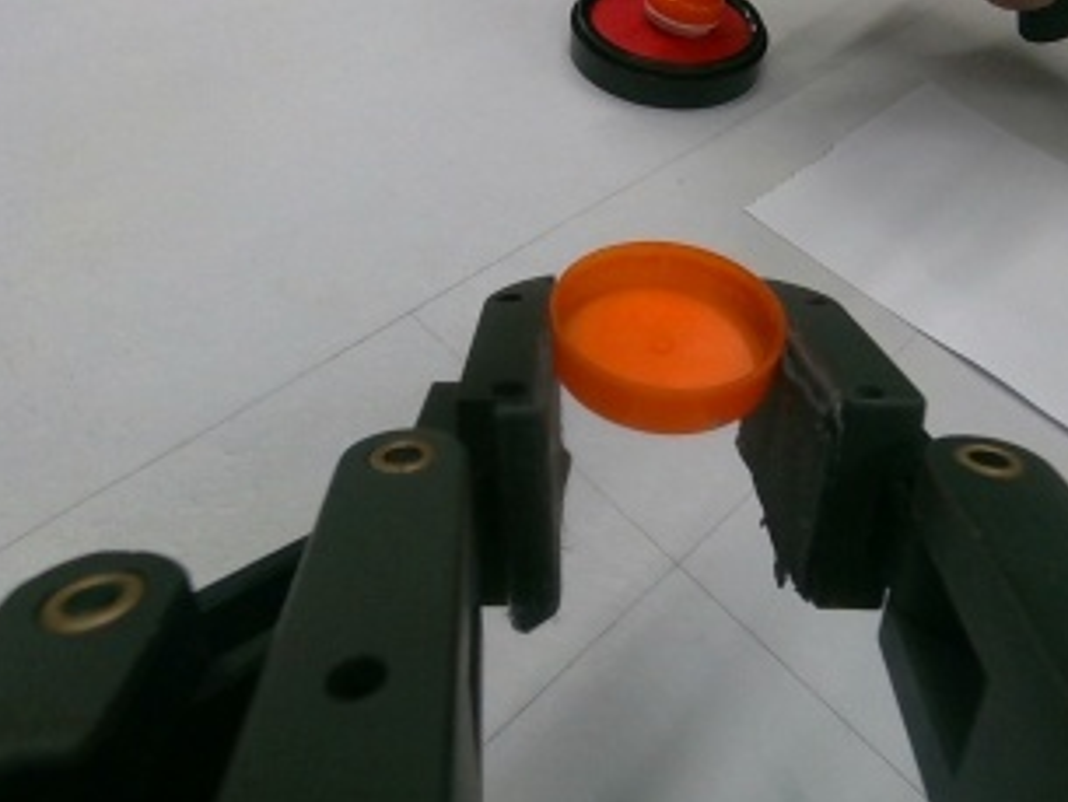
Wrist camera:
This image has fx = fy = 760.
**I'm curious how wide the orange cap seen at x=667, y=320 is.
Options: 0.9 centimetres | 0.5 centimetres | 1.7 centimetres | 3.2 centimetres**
3.2 centimetres

